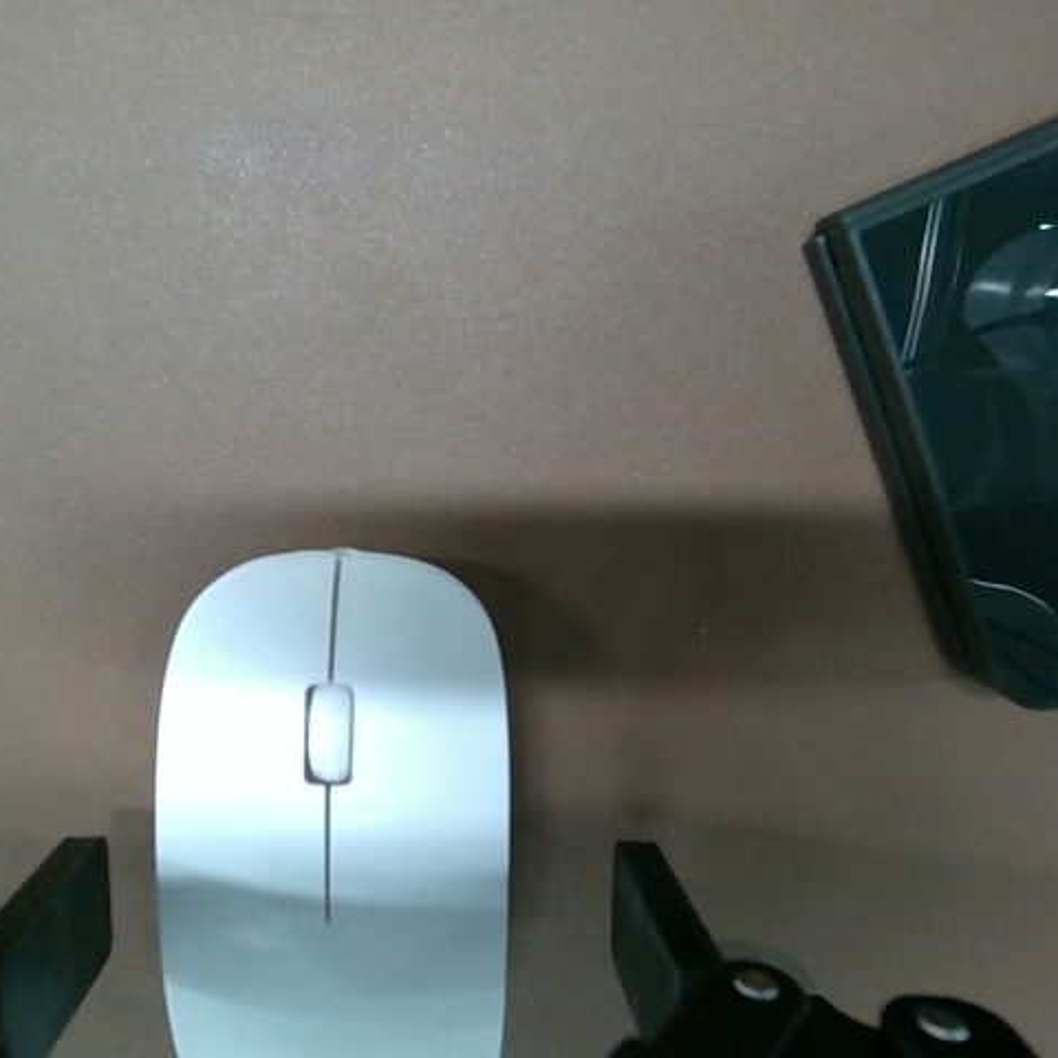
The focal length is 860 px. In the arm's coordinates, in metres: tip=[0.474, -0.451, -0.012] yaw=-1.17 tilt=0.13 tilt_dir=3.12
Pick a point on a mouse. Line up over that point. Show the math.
Mouse: pixel (333, 799)
Where the gripper would land: (363, 861)
Offset right in the image ≈ -0.001 m
Offset up in the image ≈ 0.026 m
Image right, in the arm's axes = (cos(yaw), sin(yaw)) = (cos(-1.17), sin(-1.17)) = (0.390, -0.921)
Image up, in the arm's axes = (-sin(yaw), cos(yaw)) = (0.921, 0.390)
Move = offset right × image right + offset up × image up = -0.001 × (0.390, -0.921) + 0.026 × (0.921, 0.390) = (0.024, 0.011) m
Goal = tip + move = (0.474, -0.451) + (0.024, 0.011) = (0.498, -0.440) m
Distance to move = √(0.024² + 0.011²) = 0.026 m
Lined up to begin with (within 0.02 m)? 0.026 ≥ 0.02, so no
